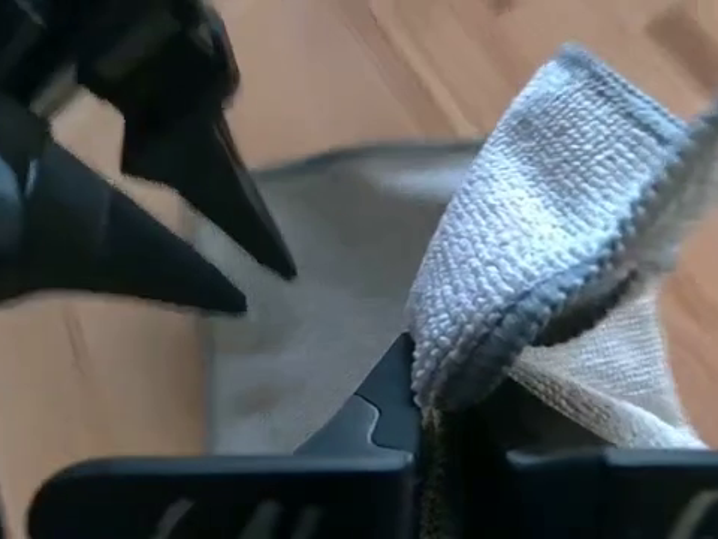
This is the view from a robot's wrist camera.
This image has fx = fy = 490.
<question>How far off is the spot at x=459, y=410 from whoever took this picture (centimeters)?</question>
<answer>8</answer>
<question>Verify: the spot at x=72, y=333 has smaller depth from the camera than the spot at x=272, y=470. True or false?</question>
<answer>false</answer>
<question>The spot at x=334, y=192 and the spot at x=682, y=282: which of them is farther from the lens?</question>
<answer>spot at x=334, y=192</answer>
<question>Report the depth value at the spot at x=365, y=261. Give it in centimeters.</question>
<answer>19</answer>
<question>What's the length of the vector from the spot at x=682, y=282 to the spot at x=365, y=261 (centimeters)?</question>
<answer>11</answer>
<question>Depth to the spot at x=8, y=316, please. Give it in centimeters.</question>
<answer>21</answer>
